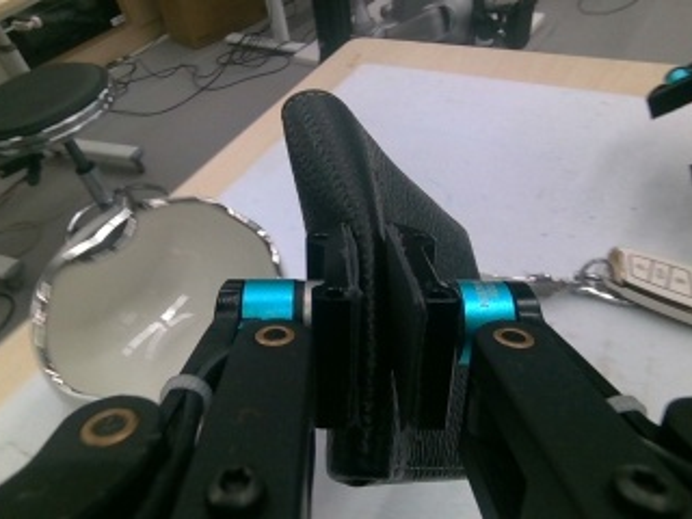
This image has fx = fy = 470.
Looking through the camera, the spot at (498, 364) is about 2.7 in away.
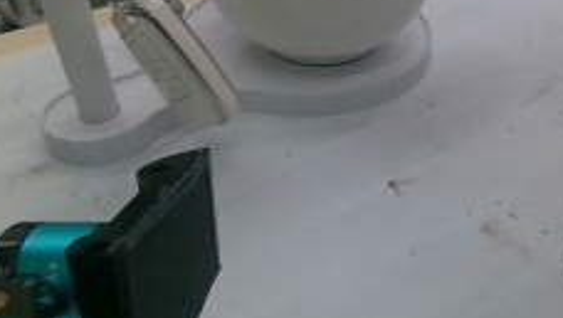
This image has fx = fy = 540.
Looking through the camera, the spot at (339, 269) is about 8.7 in away.
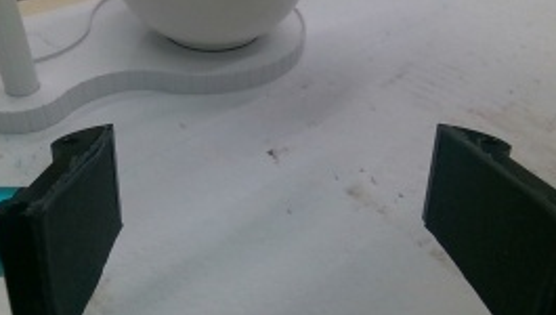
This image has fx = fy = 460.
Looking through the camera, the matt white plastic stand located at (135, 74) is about 11.5 in away.
